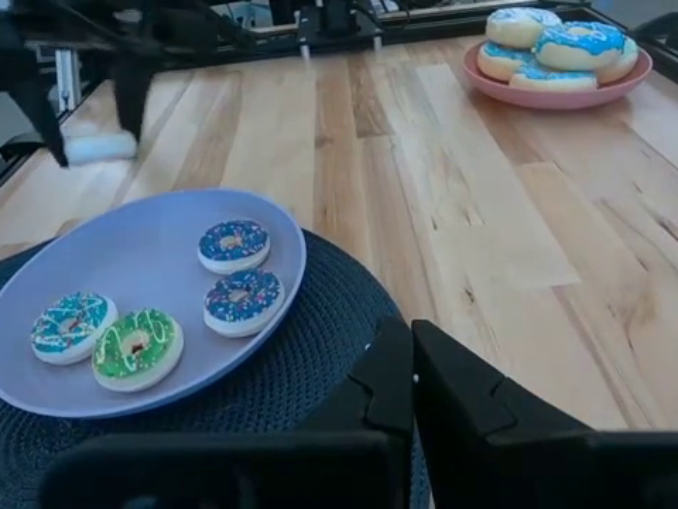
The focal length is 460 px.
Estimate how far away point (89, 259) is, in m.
0.329
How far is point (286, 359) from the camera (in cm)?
26.1
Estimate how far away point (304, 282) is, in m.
0.307
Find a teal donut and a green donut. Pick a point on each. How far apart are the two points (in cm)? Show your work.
Teal donut: pixel (72, 324), depth ~ 26.9 cm
Green donut: pixel (136, 347), depth ~ 25.3 cm
Difference in the image plane ~ 4.7 cm
Depth difference = 26.9 - 25.3 = 1.6 cm
Straight-line distance = sqrt(difference in the image plane**2 + depth difference**2) = sqrt(4.7**2 + 1.6**2) = 5.0 cm
